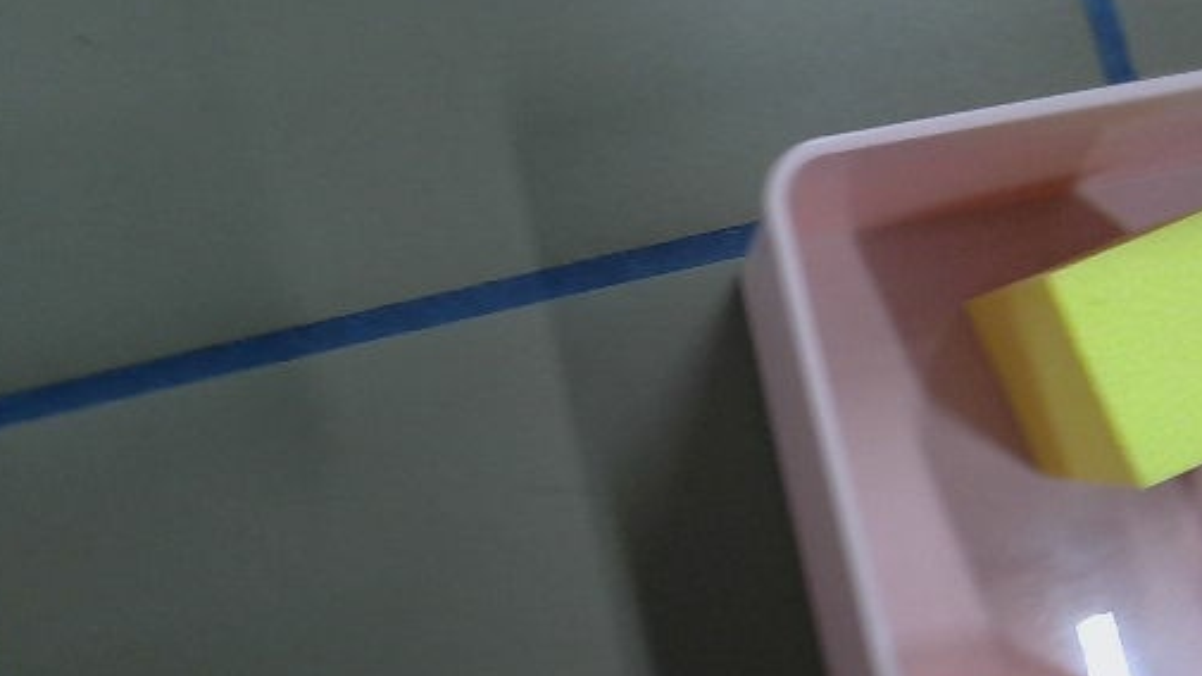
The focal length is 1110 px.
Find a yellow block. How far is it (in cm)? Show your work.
Position in the image: (1150, 358)
Endpoints: (1114, 245), (1200, 462)
Size in the image = √((1200 - 1114)² + (462 - 245)²) = 233 px
True size ≈ 6.3 cm
Depth = focal length × true size / size in the image = 1110 × 6.3 / 233 = 30.0 cm
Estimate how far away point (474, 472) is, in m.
0.364
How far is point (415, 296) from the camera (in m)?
0.367
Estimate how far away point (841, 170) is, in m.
0.299
